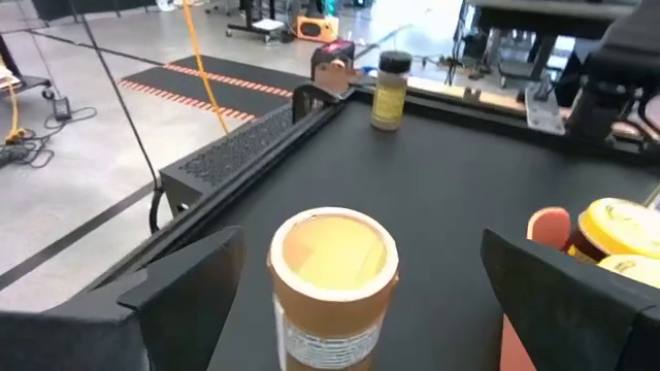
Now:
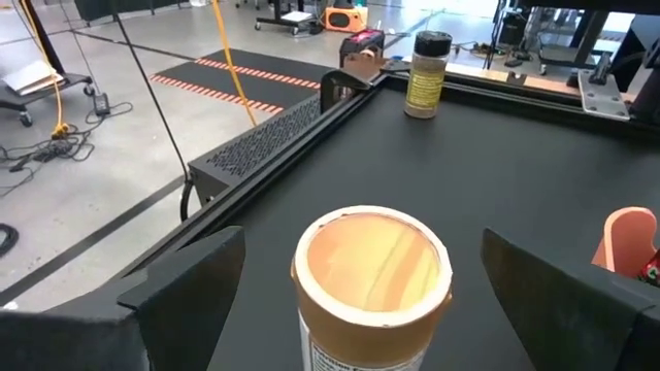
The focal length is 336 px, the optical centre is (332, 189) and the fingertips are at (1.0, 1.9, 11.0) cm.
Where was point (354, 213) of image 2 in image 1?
[322, 214]
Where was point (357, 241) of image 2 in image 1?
[324, 237]
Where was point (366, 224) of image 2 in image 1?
[331, 222]
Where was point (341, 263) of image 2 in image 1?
[310, 255]
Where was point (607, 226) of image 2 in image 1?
[531, 223]
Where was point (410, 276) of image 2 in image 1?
[365, 263]
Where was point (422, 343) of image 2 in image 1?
[374, 315]
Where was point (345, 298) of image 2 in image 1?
[314, 281]
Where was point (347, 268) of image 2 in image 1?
[315, 259]
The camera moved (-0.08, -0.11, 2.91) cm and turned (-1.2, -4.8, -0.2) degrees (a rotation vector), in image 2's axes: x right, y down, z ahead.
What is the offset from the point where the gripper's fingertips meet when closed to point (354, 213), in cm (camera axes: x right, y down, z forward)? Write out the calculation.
Match in image 1: (322, 214)
Lens distortion: small
Without the rotation = (322, 214) rotated by (1.2, 4.8, 0.2) degrees = (350, 207)
Disparity in y = 207 - 213 = -6 px, too small to triangulate
Depth by eye ≈ 14.2 cm
Right of the camera = (x - centre x) * depth / focal length = (354 - 332) * 14.2 / 336 = 0.9 cm
Down from the camera = (y - centre y) * depth / focal length = (213 - 189) * 14.2 / 336 = 1.0 cm
From the fingertips = (right, down, depth) - fingertips = (0.9, 1.0, 14.2) - (1.0, 1.9, 11.0) = (-0.1, -0.9, 3.2) cm
Would closing now pinch that exact spot? no
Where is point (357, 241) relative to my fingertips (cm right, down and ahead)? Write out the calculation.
Match in image 1: (324, 237)
Lens distortion: small
Without the rotation = (324, 237) rotated by (1.2, 4.8, 0.2) degrees = (352, 230)
Disparity in y = 230 - 241 = -11 px
Pixels from centre = 230 - 189 = 41 px
Depth = (focal length * move down - pixels from centre * move ahead) / disparity = (336 * (-0.11) - 41 * 2.91) / (-11) = (-36.96 - 119.31) / (-11) = -156.27 / (-11) = 14.2 cm
Right of the camera = (x - centre x) * depth / focal length = (357 - 332) * 14.2 / 336 = 1.1 cm
Down from the camera = (y - centre y) * depth / focal length = (241 - 189) * 14.2 / 336 = 2.2 cm
From the fingertips = (right, down, depth) - fingertips = (1.1, 2.2, 14.2) - (1.0, 1.9, 11.0) = (0.1, 0.3, 3.2) cm
Would closing now pinch that exact spot? no
